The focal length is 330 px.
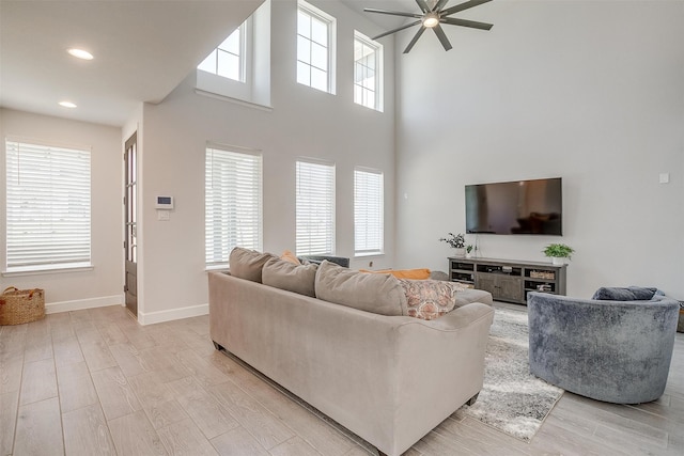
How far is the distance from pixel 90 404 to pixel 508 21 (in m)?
6.87

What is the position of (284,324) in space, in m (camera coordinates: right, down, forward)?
(-0.37, 0.62, 2.14)

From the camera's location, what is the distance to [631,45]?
424 centimetres

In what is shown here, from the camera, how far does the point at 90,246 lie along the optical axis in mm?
4547

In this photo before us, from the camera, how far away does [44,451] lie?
5.59 feet

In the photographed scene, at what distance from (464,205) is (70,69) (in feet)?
17.9

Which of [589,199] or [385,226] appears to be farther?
[385,226]

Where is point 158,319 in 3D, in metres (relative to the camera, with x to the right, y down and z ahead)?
(-2.16, 1.08, 3.91)

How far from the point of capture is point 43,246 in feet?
13.8

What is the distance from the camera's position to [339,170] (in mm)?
5887

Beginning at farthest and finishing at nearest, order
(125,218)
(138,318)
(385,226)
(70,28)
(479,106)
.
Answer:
(385,226)
(479,106)
(125,218)
(138,318)
(70,28)

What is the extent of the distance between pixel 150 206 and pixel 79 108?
1.48m

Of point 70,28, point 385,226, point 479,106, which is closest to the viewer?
point 70,28

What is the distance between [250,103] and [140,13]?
102 inches

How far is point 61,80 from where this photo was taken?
124 inches

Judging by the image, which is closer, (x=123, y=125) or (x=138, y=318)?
(x=138, y=318)

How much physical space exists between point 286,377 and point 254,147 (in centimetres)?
347

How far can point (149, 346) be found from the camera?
10.3 feet

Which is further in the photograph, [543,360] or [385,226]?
[385,226]

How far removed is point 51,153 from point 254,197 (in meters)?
2.57

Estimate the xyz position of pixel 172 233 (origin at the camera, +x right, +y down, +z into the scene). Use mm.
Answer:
(-2062, 65, 4043)

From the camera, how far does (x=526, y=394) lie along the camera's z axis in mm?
2254

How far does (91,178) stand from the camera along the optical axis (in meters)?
4.55
